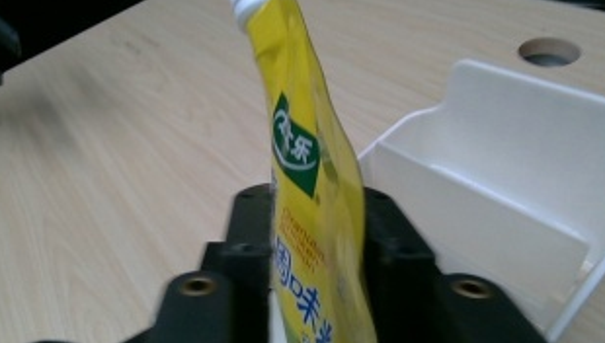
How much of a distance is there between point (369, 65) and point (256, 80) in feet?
0.391

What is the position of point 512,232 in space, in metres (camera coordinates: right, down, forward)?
(0.110, 0.033, 0.232)

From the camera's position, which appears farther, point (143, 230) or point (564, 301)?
point (143, 230)

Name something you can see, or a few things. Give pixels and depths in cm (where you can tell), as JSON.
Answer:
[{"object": "white bin", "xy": [535, 158], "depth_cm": 26.6}, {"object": "pouch", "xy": [313, 207]}]

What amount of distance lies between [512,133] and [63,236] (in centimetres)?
35.0

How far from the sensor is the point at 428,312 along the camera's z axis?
0.075m

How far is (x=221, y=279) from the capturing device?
7.0 cm

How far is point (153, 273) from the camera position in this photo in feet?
1.002

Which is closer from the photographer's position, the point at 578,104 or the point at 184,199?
the point at 578,104

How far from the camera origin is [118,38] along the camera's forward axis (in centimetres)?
60.1

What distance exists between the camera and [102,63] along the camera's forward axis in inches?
21.87

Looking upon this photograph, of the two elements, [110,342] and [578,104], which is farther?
[110,342]

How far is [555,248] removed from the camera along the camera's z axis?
0.217 metres

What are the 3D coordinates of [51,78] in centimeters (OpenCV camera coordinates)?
(-34.2, -12.7, 55.3)

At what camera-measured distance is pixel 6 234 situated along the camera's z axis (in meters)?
0.360

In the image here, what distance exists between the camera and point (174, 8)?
0.635 meters

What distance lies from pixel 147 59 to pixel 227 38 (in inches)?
4.27
